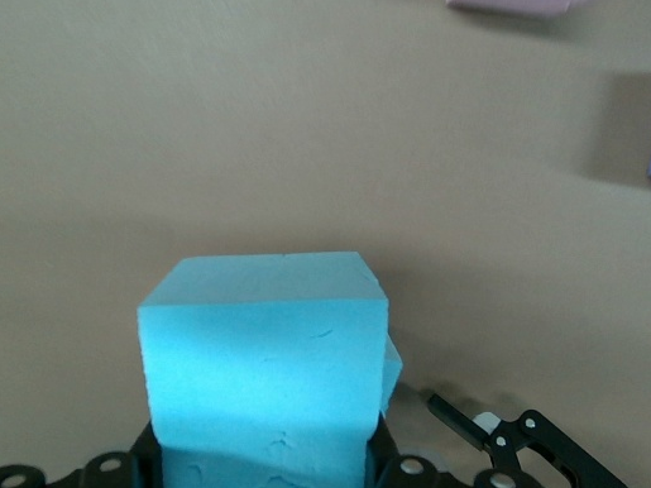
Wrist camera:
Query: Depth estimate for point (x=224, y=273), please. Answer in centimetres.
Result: 14.1 cm
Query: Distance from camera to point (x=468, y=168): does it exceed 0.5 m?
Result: No
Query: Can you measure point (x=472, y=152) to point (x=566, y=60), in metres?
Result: 0.072 m
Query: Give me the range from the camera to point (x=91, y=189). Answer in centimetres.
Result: 27.5 cm
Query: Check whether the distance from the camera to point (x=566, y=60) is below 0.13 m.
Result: No
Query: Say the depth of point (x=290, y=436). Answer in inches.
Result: 4.7 in
